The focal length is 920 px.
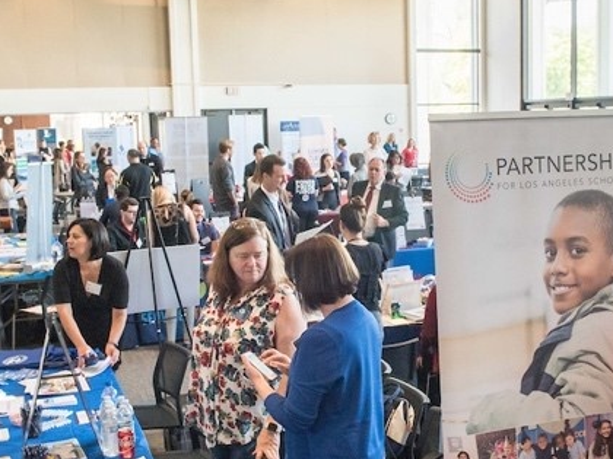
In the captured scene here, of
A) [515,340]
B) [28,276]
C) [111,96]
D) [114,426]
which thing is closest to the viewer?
[515,340]

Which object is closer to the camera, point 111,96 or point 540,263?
point 540,263

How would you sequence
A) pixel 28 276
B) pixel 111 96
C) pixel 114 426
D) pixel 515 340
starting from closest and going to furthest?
pixel 515 340 → pixel 114 426 → pixel 28 276 → pixel 111 96

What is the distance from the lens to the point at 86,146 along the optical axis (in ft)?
52.0

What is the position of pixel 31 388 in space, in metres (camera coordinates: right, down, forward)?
(-1.21, 0.70, 4.09)

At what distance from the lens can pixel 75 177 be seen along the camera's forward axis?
1314 centimetres

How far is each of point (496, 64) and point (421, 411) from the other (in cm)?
1496

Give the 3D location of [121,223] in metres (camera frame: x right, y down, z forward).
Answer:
(-1.45, -0.04, 7.26)

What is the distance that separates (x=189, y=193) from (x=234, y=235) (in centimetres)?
587

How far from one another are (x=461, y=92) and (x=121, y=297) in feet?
48.3

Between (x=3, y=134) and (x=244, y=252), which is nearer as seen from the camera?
(x=244, y=252)

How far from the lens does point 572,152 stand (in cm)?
274

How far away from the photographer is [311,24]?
54.4ft

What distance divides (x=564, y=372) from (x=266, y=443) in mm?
1075

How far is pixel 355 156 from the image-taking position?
14.6 meters

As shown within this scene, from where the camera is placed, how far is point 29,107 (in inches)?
593

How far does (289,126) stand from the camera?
642 inches

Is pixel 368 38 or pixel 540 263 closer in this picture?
pixel 540 263

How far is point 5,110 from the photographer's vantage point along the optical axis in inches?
589

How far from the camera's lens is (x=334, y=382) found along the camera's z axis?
267cm

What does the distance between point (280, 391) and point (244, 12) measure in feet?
44.8

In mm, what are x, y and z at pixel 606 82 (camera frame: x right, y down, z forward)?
(5060, -2484, 15339)

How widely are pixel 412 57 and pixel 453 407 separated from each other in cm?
1525
